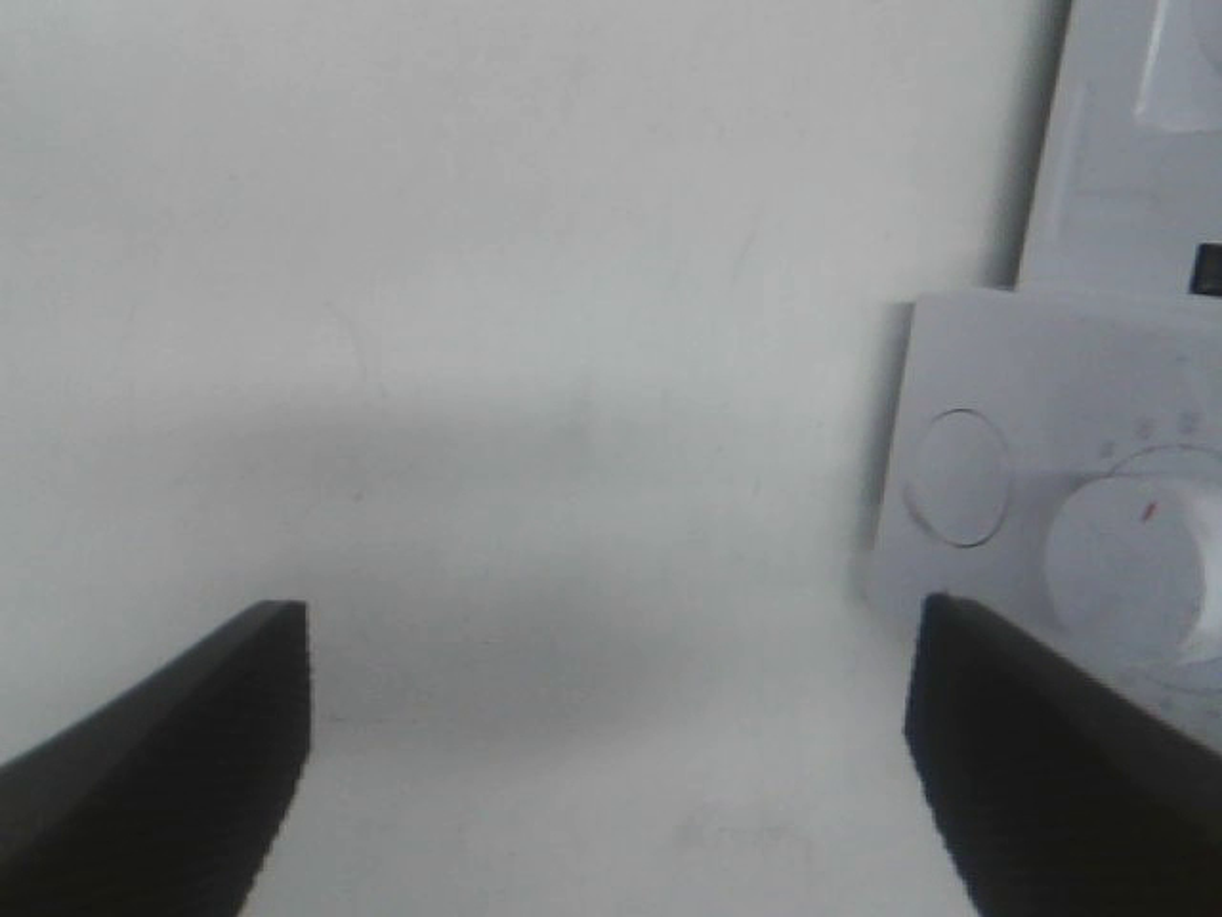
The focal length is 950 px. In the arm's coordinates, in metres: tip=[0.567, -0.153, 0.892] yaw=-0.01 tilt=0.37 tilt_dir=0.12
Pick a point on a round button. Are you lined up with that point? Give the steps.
Round button: pixel (957, 476)
Where the gripper would land: (409, 389)
Offset right in the image: about 0.135 m
Offset up in the image: about -0.025 m
Image right, in the arm's axes = (cos(yaw), sin(yaw)) = (cos(-0.01), sin(-0.01)) = (1.000, -0.010)
Image up, in the arm's axes = (-sin(yaw), cos(yaw)) = (0.010, 1.000)
Move = offset right * image right + offset up * image up = 0.135 * (1.000, -0.010) + (-0.025) * (0.010, 1.000) = (0.135, -0.026) m
Target = tip + move = (0.567, -0.153) + (0.135, -0.026) = (0.702, -0.179) m
Length of the move = sqrt(0.135^2 + (-0.026)^2) = 0.137 m
Lined up (within 0.02 m)? 0.137 >= 0.02, so no
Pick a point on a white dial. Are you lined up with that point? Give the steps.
White dial: pixel (1144, 562)
Where the gripper would land: (409, 389)
Offset right in the image: about 0.118 m
Offset up in the image: about -0.014 m
Image right, in the arm's axes = (cos(yaw), sin(yaw)) = (cos(-0.01), sin(-0.01)) = (1.000, -0.010)
Image up, in the arm's axes = (-sin(yaw), cos(yaw)) = (0.010, 1.000)
Move = offset right * image right + offset up * image up = 0.118 * (1.000, -0.010) + (-0.014) * (0.010, 1.000) = (0.118, -0.015) m
Target = tip + move = (0.567, -0.153) + (0.118, -0.015) = (0.685, -0.168) m
Length of the move = sqrt(0.118^2 + (-0.015)^2) = 0.119 m
Lined up (within 0.02 m)? 0.119 >= 0.02, so no
